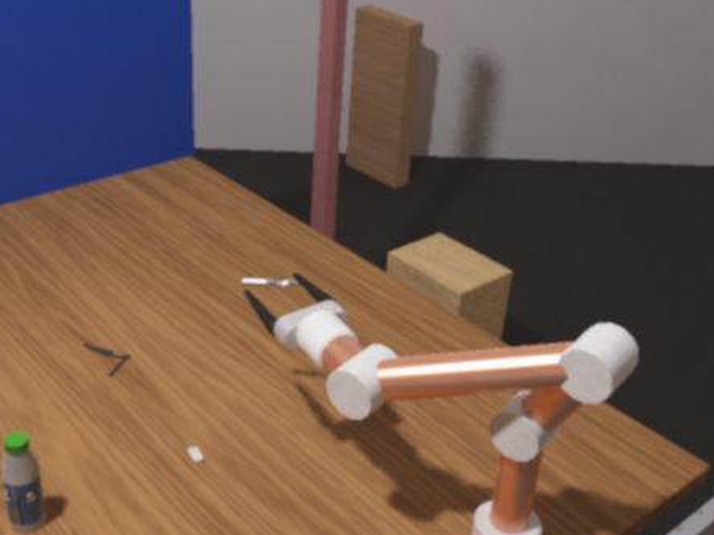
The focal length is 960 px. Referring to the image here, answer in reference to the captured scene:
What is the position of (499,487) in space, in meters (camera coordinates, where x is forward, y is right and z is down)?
(1.233, 0.182, 0.283)

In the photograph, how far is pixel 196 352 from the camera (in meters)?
1.62

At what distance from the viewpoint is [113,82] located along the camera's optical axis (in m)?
2.11

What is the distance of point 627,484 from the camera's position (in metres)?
1.41

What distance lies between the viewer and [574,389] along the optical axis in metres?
1.09

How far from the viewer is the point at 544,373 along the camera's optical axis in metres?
1.09

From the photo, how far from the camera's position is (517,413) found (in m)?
1.16

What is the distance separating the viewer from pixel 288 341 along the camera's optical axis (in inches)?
49.85

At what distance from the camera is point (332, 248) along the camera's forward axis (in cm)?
197.6

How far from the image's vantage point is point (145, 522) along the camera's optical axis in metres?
1.27

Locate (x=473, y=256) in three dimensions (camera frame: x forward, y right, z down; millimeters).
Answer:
(2694, 327, -31)

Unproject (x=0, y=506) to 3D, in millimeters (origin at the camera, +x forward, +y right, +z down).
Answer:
(1277, -482, 325)
